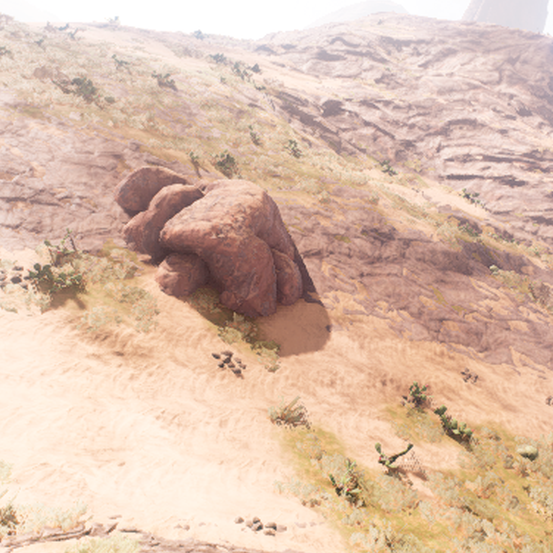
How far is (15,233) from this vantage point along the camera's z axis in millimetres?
12272

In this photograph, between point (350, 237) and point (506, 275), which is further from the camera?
point (506, 275)

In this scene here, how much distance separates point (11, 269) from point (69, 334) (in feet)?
8.23

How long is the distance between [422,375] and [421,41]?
37.7 meters

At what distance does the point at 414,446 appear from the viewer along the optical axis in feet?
30.4

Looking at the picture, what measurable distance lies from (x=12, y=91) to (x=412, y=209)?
1497 cm

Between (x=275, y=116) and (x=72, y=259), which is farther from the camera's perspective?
(x=275, y=116)

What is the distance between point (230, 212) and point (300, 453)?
21.8 feet

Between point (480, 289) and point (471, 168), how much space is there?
1246 cm

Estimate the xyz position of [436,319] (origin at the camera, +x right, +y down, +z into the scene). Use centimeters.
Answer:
(511, 137, 1445)

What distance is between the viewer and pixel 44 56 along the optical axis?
19828 millimetres

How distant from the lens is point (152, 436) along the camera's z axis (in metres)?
7.83

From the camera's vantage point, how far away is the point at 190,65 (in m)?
24.5

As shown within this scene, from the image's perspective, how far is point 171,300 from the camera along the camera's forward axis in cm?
1183

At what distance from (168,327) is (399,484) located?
5.96 m

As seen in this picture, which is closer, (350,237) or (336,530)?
(336,530)

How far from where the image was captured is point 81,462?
6888 millimetres

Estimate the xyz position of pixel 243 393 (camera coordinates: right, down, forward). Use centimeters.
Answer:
(-60, 230, 964)

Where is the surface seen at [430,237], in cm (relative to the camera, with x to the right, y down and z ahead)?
(586, -150, 1715)

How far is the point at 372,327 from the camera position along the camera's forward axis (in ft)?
43.7

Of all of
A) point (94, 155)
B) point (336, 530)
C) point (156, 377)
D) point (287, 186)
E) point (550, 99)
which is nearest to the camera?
point (336, 530)

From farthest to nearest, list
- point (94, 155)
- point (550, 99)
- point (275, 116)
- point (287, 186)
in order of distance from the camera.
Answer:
point (550, 99) > point (275, 116) > point (287, 186) > point (94, 155)

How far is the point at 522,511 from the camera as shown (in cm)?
798
